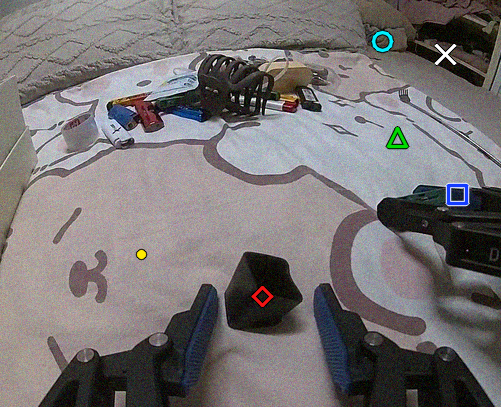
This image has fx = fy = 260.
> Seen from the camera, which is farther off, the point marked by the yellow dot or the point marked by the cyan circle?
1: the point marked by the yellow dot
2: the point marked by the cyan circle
2
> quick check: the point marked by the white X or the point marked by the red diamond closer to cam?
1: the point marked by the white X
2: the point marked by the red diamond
2
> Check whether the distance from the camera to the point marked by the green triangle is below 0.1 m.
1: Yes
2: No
2
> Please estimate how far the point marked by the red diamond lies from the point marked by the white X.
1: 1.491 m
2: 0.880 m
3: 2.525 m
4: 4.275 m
1
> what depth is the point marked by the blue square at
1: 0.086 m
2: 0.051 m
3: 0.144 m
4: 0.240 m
3
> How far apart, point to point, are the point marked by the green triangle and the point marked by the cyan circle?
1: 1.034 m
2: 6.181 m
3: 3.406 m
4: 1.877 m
1
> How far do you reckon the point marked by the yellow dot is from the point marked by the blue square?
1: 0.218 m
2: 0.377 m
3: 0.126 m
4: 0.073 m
1
